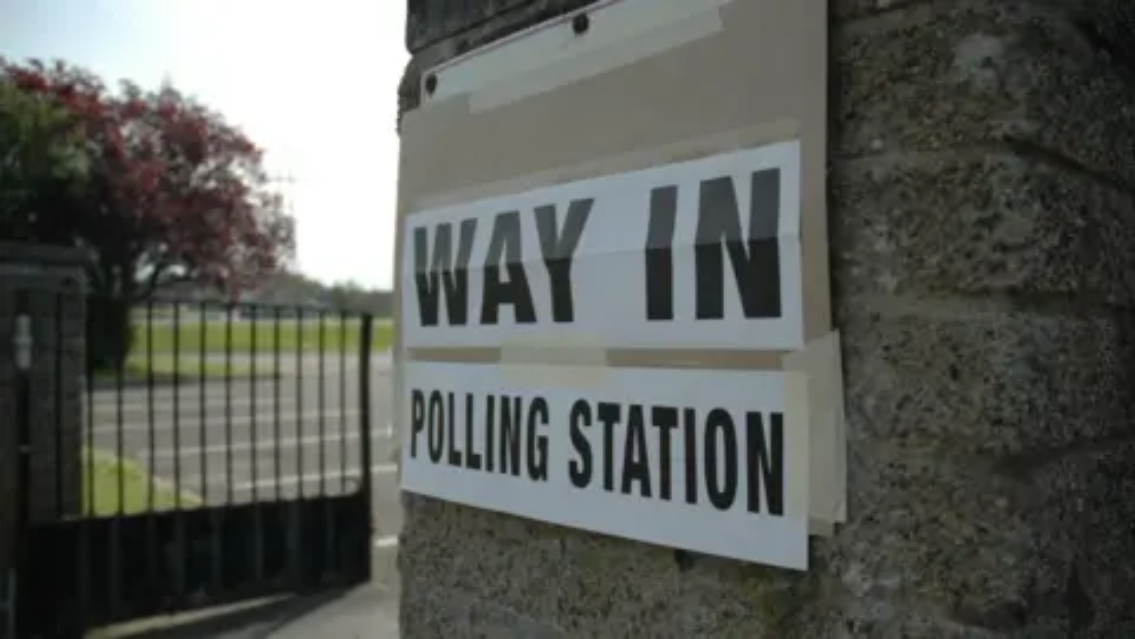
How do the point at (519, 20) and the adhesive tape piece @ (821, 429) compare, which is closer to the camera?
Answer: The adhesive tape piece @ (821, 429).
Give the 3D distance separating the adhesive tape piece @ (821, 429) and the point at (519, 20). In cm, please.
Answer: 57 centimetres.
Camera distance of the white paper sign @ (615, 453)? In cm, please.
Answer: 159 centimetres.
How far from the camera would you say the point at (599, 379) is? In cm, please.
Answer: 160 centimetres.
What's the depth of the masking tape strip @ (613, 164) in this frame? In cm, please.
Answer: 160 centimetres.
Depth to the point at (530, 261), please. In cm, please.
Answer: 166 centimetres.
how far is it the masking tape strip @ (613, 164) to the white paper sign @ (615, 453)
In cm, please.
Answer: 29 centimetres.
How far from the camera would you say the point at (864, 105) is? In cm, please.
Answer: 146 centimetres.
